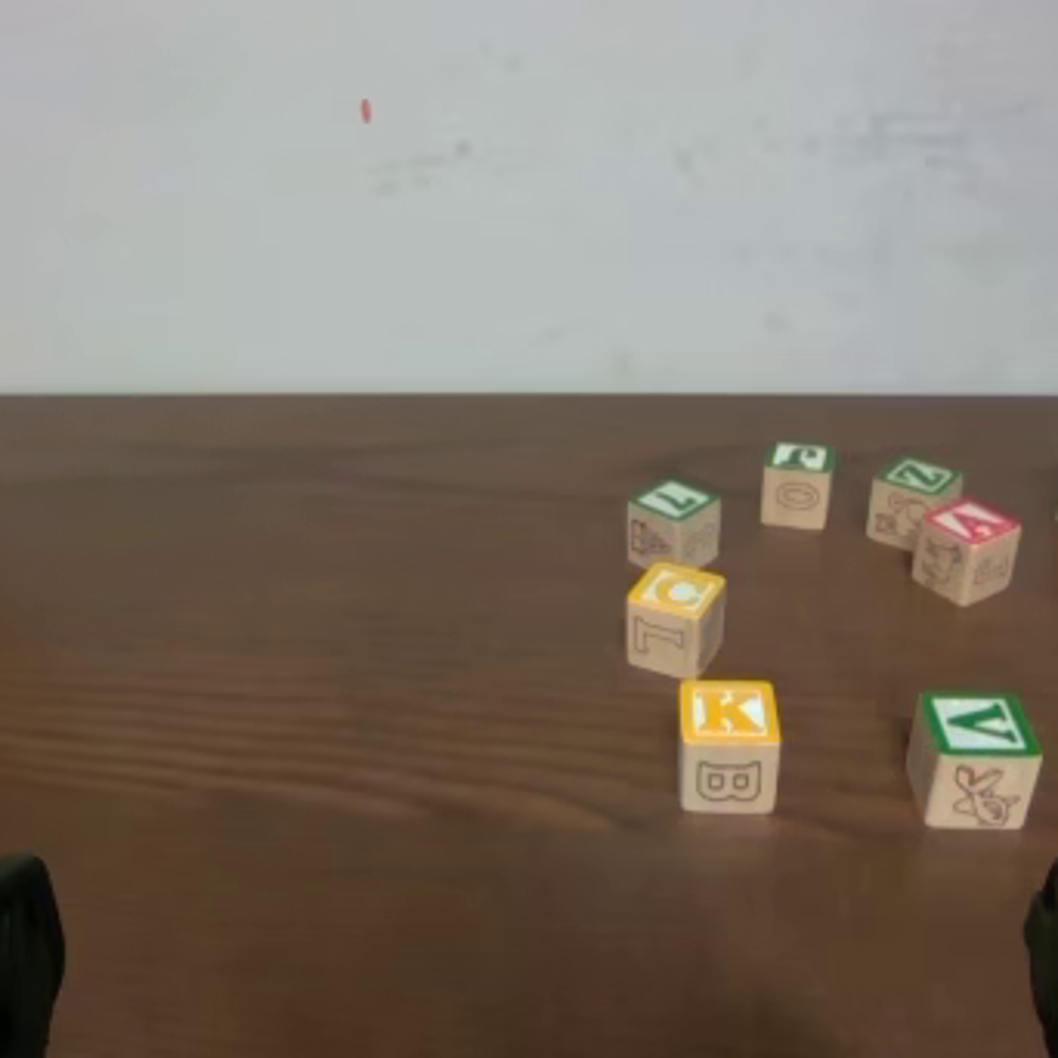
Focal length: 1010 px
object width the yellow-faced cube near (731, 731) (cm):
3.0
